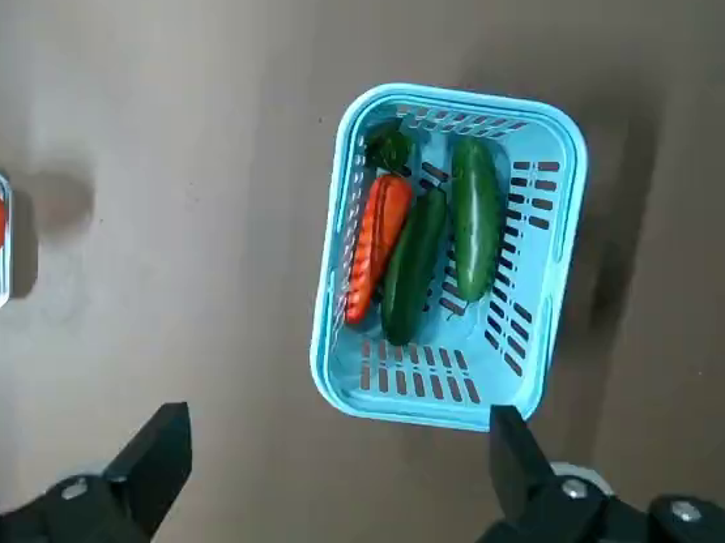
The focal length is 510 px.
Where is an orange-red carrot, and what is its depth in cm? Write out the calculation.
Location: (374, 242)
Endpoints: (355, 322), (395, 176)
Size in pixels = √((395 − 355)² + (322 − 176)²) = 151 px
True size ≈ 16.4 cm
Depth = focal length × true size / size in pixels = 510 × 16.4 / 151 = 55.4 cm
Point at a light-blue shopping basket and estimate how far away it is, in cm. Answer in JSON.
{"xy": [421, 379], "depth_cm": 48.6}
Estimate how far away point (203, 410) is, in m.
0.58
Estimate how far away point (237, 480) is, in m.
0.60
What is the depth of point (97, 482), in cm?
9.9
